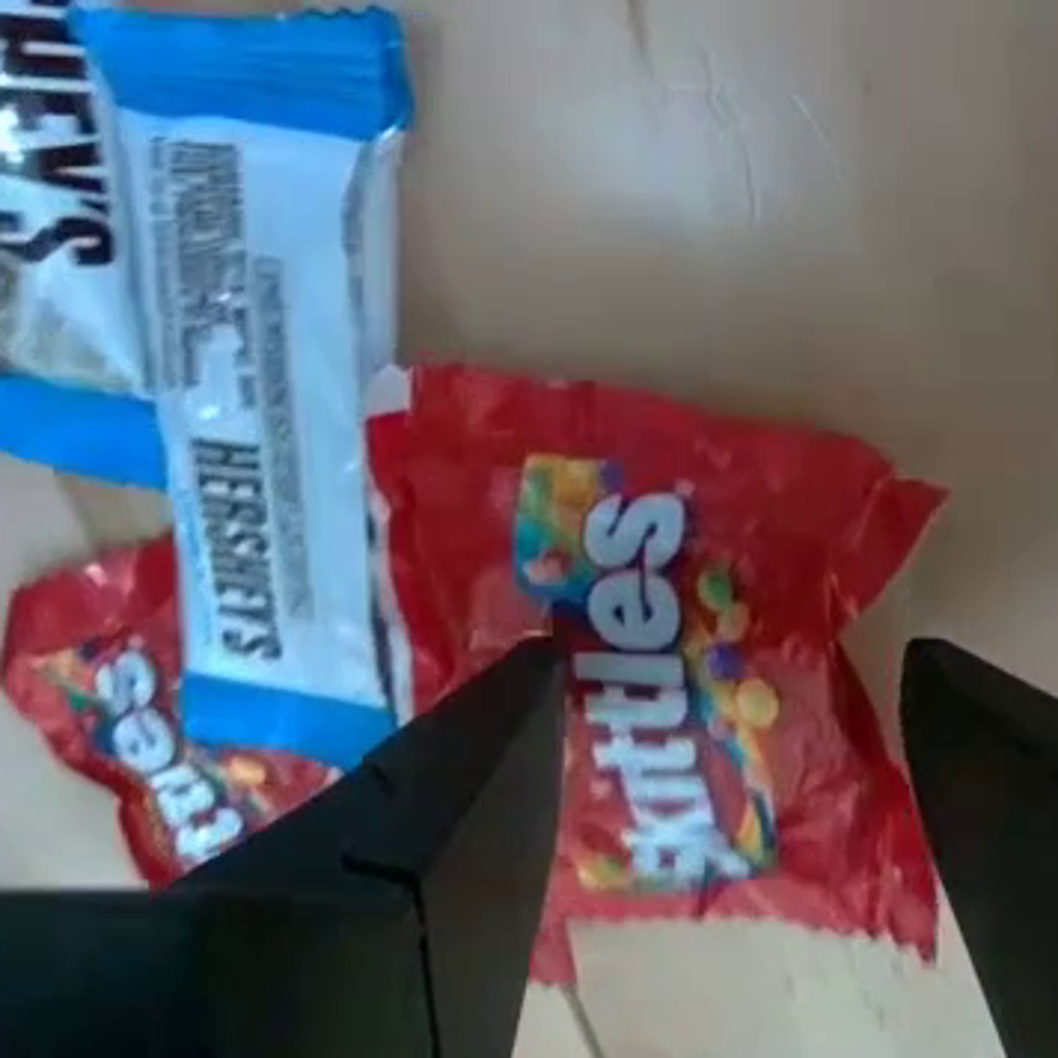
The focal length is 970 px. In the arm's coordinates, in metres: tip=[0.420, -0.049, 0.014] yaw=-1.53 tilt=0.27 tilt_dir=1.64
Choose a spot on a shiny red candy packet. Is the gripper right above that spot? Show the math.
Shiny red candy packet: pixel (661, 530)
Where the gripper would land: (760, 691)
Offset right in the picture ~ -0.011 m
Offset up in the picture ~ 0.019 m
Picture right, in the arm's axes = (cos(yaw), sin(yaw)) = (cos(-1.53), sin(-1.53)) = (0.041, -0.999)
Picture up, in the arm's axes = (-sin(yaw), cos(yaw)) = (0.999, 0.041)
Move = offset right * picture right + offset up * picture up = -0.011 * (0.041, -0.999) + 0.019 * (0.999, 0.041) = (0.019, 0.012) m
Target = tip + move = (0.420, -0.049) + (0.019, 0.012) = (0.439, -0.037) m
Length of the move = sqrt(0.019**2 + 0.012**2) = 0.022 m
Lined up (within 0.02 m)? 0.022 >= 0.02, so no
